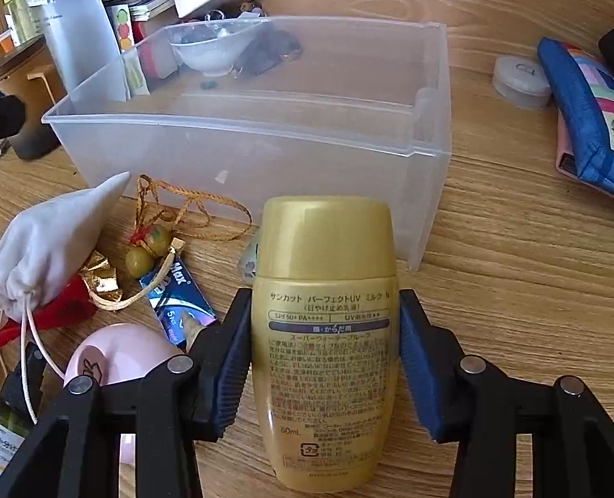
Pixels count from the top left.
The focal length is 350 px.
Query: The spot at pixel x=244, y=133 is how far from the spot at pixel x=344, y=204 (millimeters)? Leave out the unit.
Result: 62
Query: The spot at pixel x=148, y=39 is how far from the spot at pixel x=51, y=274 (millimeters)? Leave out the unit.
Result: 226
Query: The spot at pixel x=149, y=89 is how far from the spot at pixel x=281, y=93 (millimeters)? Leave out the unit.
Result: 125
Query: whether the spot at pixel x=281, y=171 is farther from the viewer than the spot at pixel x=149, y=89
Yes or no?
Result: No
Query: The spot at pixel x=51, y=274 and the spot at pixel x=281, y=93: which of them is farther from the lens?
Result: spot at pixel x=281, y=93
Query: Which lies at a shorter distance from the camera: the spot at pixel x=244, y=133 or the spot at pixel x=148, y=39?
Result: spot at pixel x=244, y=133
